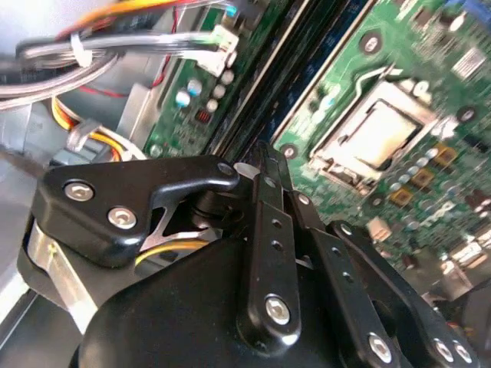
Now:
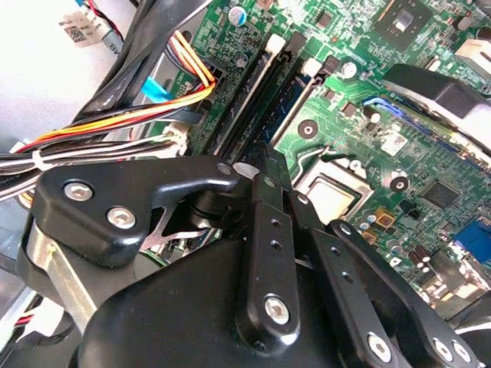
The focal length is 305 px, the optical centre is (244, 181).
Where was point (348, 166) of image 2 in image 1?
[412, 91]
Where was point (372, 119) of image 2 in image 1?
[451, 27]
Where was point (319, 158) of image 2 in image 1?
[380, 79]
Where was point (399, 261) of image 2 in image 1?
[452, 205]
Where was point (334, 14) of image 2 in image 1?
out of view
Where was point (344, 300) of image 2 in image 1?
on the gripper
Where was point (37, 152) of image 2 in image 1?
[74, 38]
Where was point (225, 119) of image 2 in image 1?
[279, 26]
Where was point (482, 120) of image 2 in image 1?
out of view
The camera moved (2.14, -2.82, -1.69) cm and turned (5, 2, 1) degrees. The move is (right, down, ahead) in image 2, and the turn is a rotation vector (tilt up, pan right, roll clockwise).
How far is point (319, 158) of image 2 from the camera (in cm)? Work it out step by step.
In image 1: (380, 79)
Lens distortion: small
Corrected for the turn = (380, 79) rotated by (-5, -2, -1) degrees = (363, 107)
Shift in y = 107 - 158 = -51 px
Pixels from centre = 107 - 181 = -74 px
Depth = (focal length * move down - pixels from centre * move ahead) / shift = (305 * (-2.82) - (-74) * (-1.69)) / (-51) = (-860.1 - 125.06) / (-51) = -985.16 / (-51) = 19.3 cm
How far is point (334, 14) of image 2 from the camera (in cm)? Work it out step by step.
In image 1: out of view, so can't triangulate
Depth: about 15.1 cm
